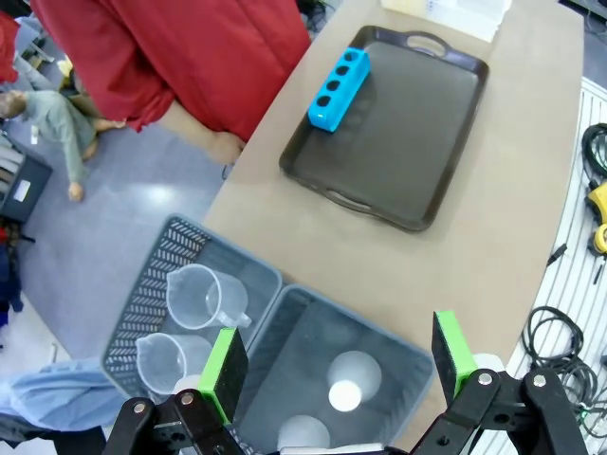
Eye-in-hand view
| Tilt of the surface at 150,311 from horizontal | 88 deg |
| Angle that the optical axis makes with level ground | 70 deg |
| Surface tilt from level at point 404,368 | 2 deg |
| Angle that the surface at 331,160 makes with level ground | 0 deg |
